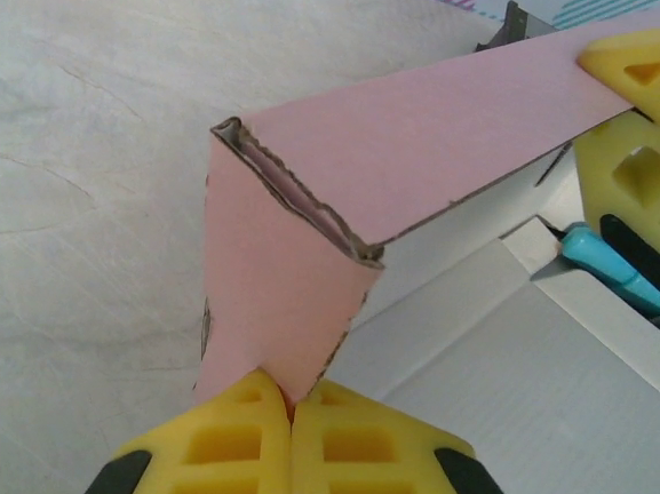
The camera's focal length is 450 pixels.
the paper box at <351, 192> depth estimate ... 6.2 centimeters.
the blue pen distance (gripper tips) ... 22.9 centimeters.
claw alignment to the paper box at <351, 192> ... 0.8 centimeters right, then 5.0 centimeters up.
